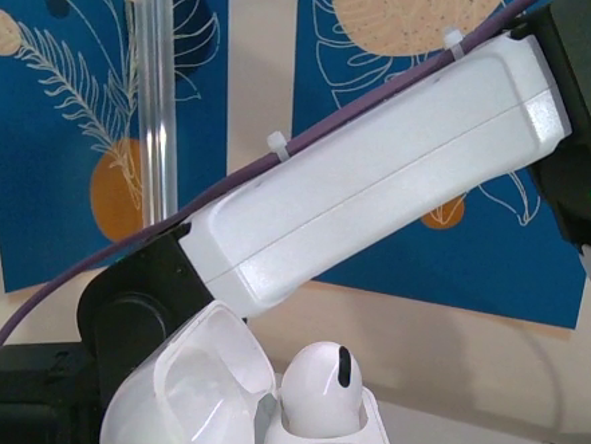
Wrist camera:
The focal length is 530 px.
(1) Ignore everything else; how wide is the seated earbud located at <319, 389> in cm?
Solution: 1.4
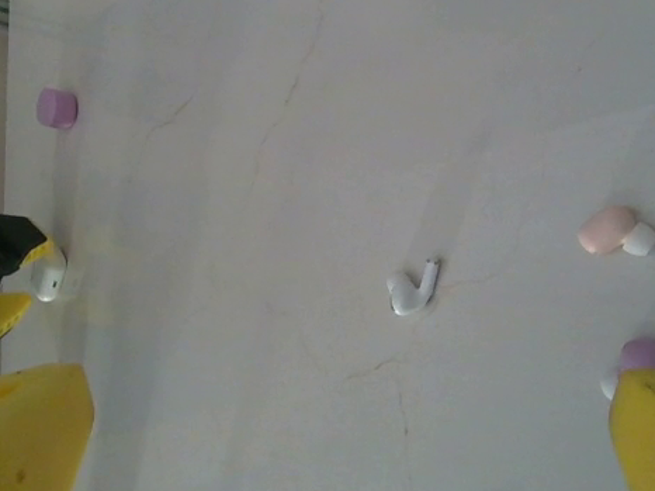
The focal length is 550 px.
(2) Ignore everything else; how wide is the purple case located at <56, 109> in cm?
Solution: 4.8
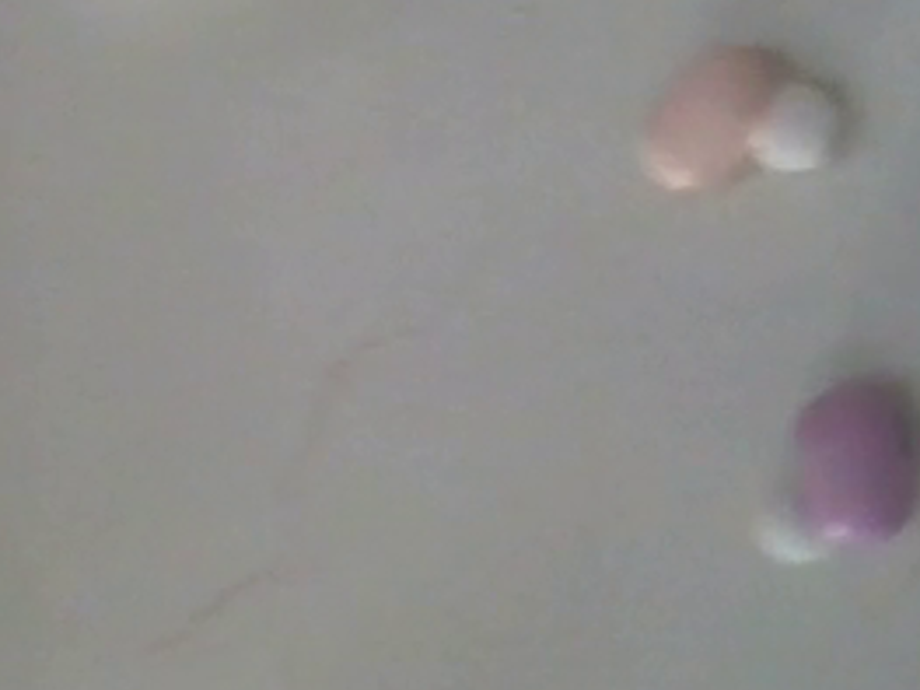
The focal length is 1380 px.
(3) Ignore everything else; how wide is the pink earbud located at <715, 117> in cm?
Solution: 2.6
